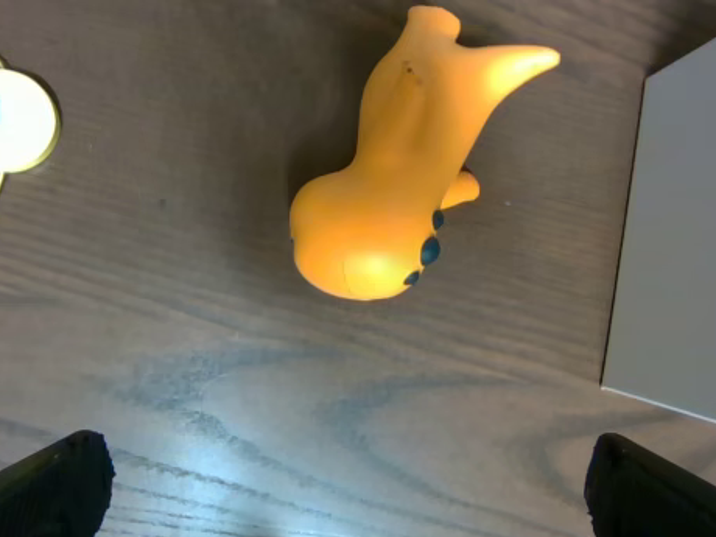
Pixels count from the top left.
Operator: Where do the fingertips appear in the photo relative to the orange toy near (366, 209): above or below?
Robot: below
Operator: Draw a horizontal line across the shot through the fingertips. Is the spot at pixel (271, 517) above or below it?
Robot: below
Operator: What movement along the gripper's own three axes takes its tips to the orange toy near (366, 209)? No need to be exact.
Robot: right by 1 centimeter, up by 1 centimeter, forward by 13 centimeters
